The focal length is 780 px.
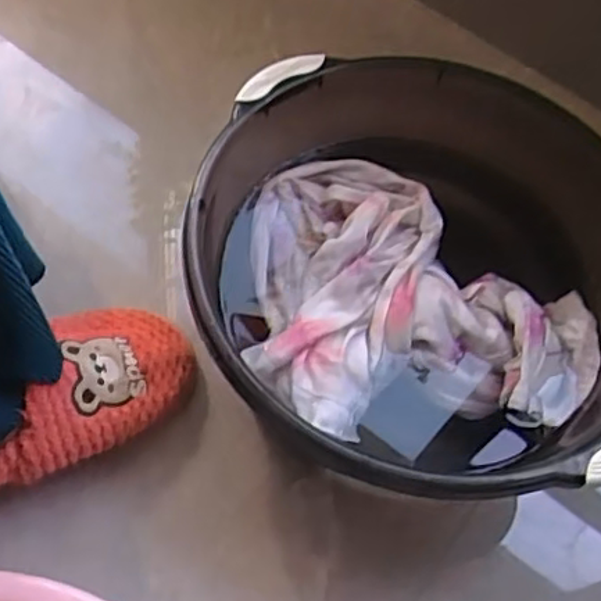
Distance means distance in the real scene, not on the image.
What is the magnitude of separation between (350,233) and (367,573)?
26.9cm

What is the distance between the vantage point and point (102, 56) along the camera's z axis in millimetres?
887

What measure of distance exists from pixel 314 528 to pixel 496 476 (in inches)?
6.96

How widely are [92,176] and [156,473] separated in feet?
1.04

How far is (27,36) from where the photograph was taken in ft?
2.89

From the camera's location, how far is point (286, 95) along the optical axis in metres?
0.65

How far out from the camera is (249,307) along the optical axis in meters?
0.64

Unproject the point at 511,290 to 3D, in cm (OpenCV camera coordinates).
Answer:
(17.7, -0.8, 65.9)

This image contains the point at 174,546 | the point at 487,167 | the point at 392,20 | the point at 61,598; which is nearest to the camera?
the point at 61,598

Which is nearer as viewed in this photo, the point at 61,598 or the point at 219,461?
the point at 61,598

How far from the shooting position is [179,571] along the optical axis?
0.58 meters

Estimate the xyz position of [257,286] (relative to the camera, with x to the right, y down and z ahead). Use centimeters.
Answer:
(-3.6, -1.2, 64.5)

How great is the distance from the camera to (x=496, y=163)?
2.462 feet

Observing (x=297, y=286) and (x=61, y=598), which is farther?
(x=297, y=286)

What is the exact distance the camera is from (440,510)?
2.089ft

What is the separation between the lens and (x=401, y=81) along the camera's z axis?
0.69m

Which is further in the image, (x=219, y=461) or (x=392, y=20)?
(x=392, y=20)

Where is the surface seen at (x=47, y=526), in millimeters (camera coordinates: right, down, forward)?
(-191, 171, 590)

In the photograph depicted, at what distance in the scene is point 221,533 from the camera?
0.61 m

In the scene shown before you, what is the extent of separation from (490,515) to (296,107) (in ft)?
1.22

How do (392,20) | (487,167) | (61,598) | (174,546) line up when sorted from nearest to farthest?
1. (61,598)
2. (174,546)
3. (487,167)
4. (392,20)

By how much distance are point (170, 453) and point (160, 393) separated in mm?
53

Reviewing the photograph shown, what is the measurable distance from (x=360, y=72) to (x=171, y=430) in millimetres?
345
